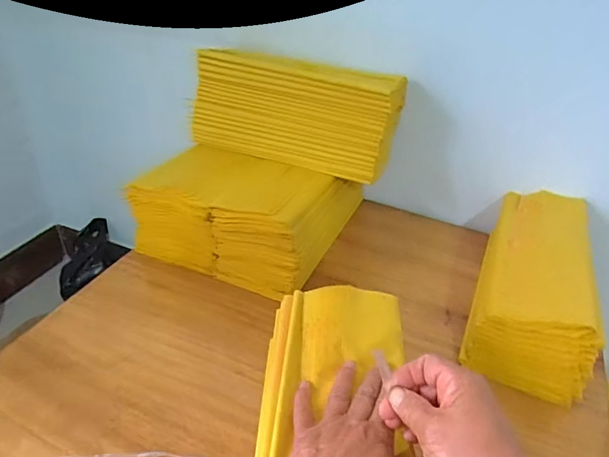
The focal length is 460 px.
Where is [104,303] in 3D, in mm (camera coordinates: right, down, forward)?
(-268, 100, 610)

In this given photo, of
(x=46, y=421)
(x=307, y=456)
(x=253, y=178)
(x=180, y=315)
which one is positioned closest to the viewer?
(x=307, y=456)

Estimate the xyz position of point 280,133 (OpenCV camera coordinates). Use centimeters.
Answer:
(-3.9, -15.4, 73.5)

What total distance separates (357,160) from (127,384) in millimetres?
429

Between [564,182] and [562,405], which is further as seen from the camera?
[564,182]

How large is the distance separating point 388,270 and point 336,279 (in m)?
0.086

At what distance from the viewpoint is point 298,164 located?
0.726 m

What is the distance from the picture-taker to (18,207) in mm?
1184

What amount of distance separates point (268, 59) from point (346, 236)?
307 millimetres

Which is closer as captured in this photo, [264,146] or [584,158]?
[264,146]

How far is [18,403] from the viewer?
0.491m

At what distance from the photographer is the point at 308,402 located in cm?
39.2

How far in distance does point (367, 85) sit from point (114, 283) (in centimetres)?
45.5

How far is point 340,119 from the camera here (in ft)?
2.252

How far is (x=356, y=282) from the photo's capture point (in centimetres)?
67.7

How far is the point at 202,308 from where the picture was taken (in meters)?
0.615

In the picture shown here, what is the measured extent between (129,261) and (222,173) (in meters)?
0.195

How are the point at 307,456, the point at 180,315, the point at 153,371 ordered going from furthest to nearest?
1. the point at 180,315
2. the point at 153,371
3. the point at 307,456

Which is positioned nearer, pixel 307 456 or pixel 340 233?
pixel 307 456

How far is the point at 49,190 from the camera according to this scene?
1224mm

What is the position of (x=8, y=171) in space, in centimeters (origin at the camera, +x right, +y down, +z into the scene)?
(-74.3, -14.2, 114.4)

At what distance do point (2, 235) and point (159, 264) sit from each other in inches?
28.65

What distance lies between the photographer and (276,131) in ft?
2.421
